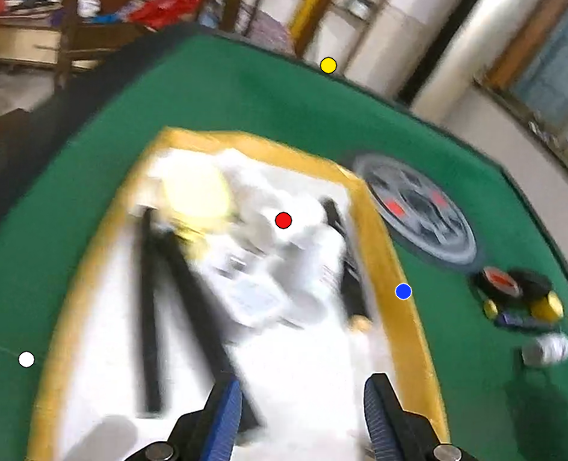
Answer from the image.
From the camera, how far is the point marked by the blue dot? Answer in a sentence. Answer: I'd say 23.2 centimetres.
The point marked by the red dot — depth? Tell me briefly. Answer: 26.6 centimetres or so.
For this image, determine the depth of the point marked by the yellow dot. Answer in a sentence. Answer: The depth is 219.4 centimetres.
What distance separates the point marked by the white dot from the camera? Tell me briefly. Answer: Somewhere near 15.1 centimetres.
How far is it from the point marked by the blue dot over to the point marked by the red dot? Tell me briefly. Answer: ~9.8 centimetres
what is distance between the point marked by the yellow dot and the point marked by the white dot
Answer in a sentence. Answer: My estimate is 236.9 centimetres.
